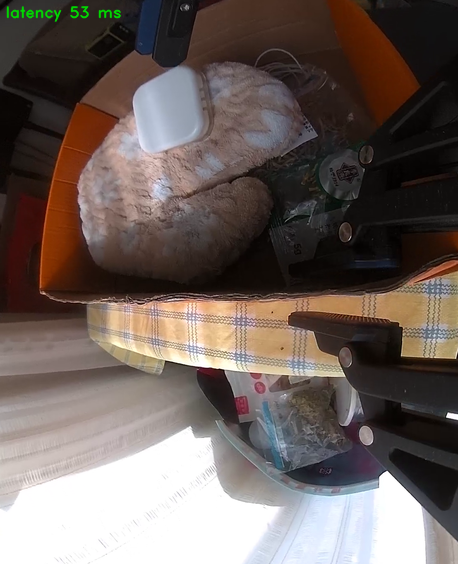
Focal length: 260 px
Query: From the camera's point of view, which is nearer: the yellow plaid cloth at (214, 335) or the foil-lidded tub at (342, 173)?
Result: the foil-lidded tub
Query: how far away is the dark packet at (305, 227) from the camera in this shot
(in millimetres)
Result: 156 mm
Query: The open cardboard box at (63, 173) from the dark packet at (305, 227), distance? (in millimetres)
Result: 256 mm
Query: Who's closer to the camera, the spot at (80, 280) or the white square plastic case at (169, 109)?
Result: the white square plastic case at (169, 109)
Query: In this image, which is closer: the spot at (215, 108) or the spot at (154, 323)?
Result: the spot at (215, 108)
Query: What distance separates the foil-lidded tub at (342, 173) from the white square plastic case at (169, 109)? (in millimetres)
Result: 125 mm
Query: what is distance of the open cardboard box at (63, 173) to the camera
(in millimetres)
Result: 222 mm
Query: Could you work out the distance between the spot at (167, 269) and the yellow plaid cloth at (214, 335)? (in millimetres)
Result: 78 mm
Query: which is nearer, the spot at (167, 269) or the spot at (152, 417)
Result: the spot at (167, 269)
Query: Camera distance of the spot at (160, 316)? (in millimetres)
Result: 263 mm
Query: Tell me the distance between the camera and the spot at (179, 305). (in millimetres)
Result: 251 mm
